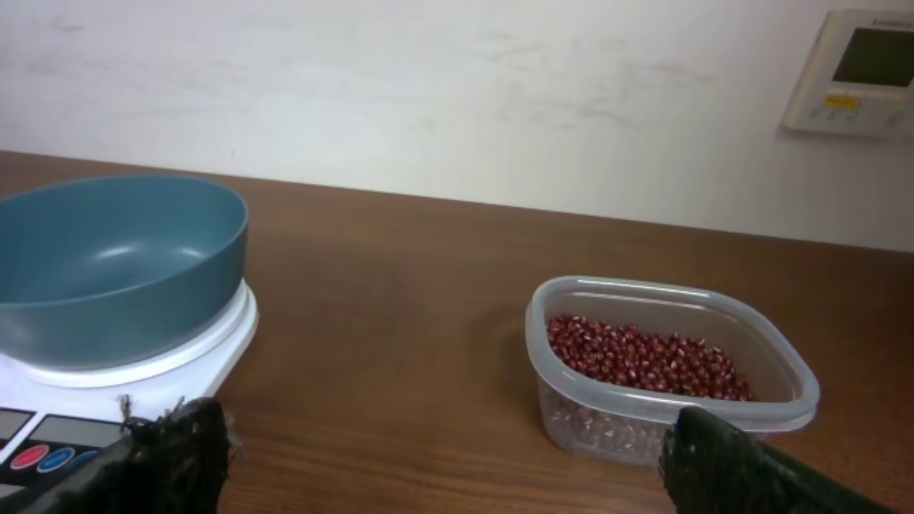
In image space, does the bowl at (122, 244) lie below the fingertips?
no

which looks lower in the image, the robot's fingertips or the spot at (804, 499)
the spot at (804, 499)

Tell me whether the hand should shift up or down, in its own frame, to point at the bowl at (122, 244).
down

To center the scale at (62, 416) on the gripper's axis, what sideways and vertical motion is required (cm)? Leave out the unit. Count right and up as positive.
-22.2, -11.9

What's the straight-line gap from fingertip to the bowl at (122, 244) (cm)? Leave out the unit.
36.7

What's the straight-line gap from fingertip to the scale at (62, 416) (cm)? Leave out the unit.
28.1

